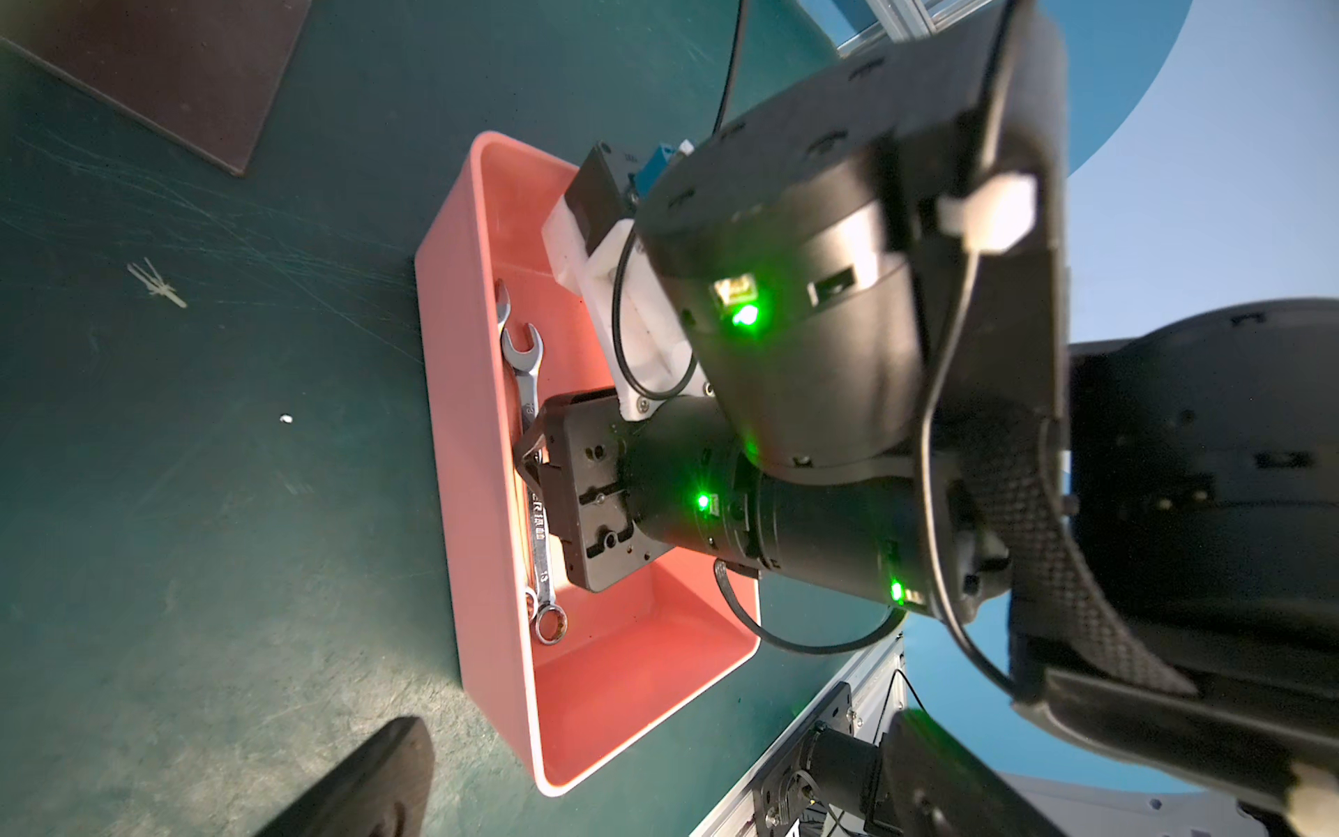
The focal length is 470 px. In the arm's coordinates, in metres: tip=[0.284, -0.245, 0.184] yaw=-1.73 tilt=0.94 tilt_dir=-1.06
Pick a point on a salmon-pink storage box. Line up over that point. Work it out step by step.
Salmon-pink storage box: at (473, 551)
Spot straight below the gripper: (389, 570)
Offset right in the image ≈ 0.019 m
Offset up in the image ≈ 0.010 m
Image right, in the arm's axes = (cos(yaw), sin(yaw)) = (cos(-1.73), sin(-1.73)) = (-0.159, -0.987)
Image up, in the arm's axes = (-sin(yaw), cos(yaw)) = (0.987, -0.159)
Move = offset right × image right + offset up × image up = 0.019 × (-0.159, -0.987) + 0.010 × (0.987, -0.159) = (0.007, -0.020) m
Goal = tip + move = (0.284, -0.245) + (0.007, -0.020) = (0.291, -0.265) m
Distance to move = √(0.007² + (-0.020)²) = 0.021 m
Lined up before the move (within 0.02 m)? 0.021 ≥ 0.02, so no
